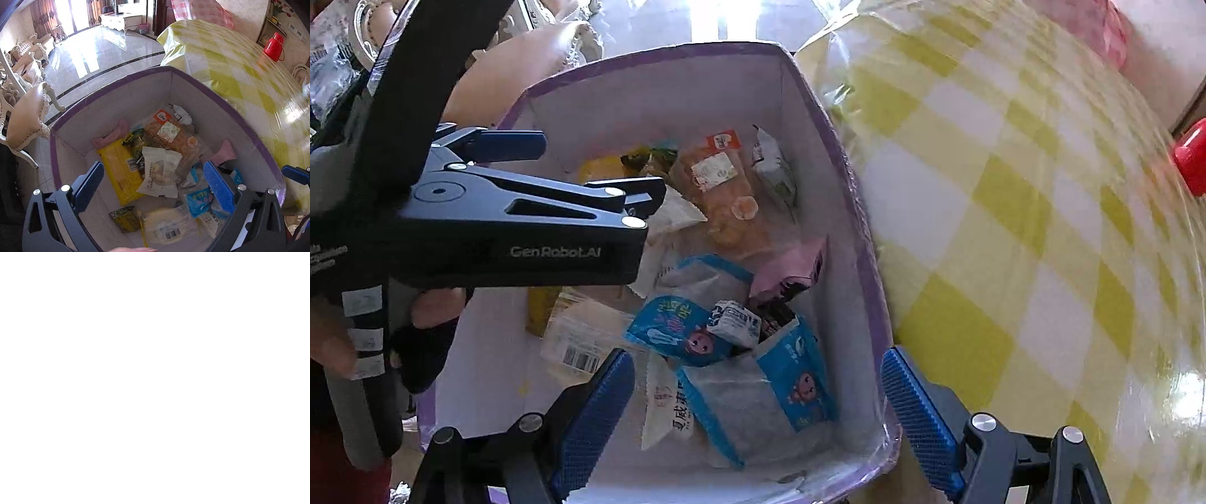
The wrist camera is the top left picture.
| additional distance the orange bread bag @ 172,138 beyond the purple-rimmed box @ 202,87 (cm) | 2.9 |
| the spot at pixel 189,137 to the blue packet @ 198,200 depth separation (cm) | 6.2 |
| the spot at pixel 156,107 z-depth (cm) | 25.4 |
